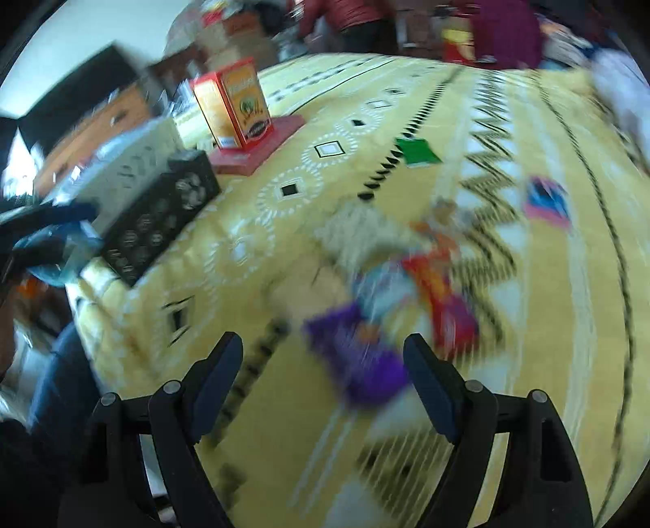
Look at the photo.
quick q: pixel (x=243, y=98) under 200 millimeters from the cam?
no

quick q: pixel (x=361, y=443) under 90 millimeters from the cam?
no

quick q: pixel (x=442, y=321) under 400 millimeters from the cam?
yes

quick q: pixel (x=493, y=279) under 84 millimeters from the cam?
no

quick q: pixel (x=425, y=383) under 34 millimeters from the cam?
no

quick q: pixel (x=312, y=99) under 200 millimeters from the cam?
no

